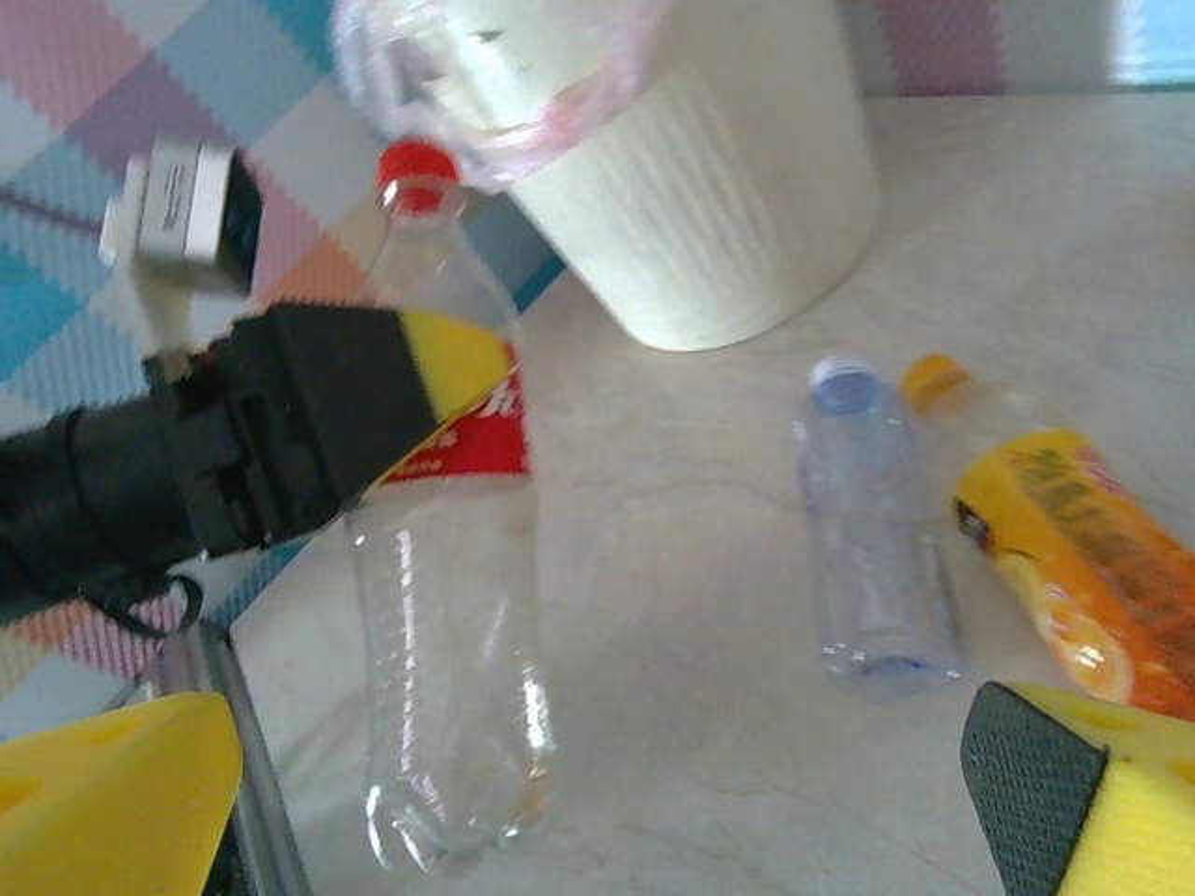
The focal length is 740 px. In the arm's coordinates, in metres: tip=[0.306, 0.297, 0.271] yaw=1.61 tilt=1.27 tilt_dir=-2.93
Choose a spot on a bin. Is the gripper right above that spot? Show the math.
Bin: pixel (747, 206)
Going straight down, the gripper lands: below the picture
Error right in the picture ~ 0.021 m
Error up in the picture ~ 0.365 m
Picture right, in the arm's axes = (cos(yaw), sin(yaw)) = (cos(1.61), sin(1.61)) = (-0.039, 0.999)
Picture up, in the arm's axes = (-sin(yaw), cos(yaw)) = (-0.999, -0.039)
Move = error right * picture right + error up * picture up = 0.021 * (-0.039, 0.999) + 0.365 * (-0.999, -0.039) = (-0.365, 0.007) m
New position = tip + move = (0.306, 0.297) + (-0.365, 0.007) = (-0.059, 0.304) m
Length of the move = sqrt((-0.365)**2 + 0.007**2) = 0.365 m
Lined up (within 0.02 m)? 0.365 >= 0.02, so no
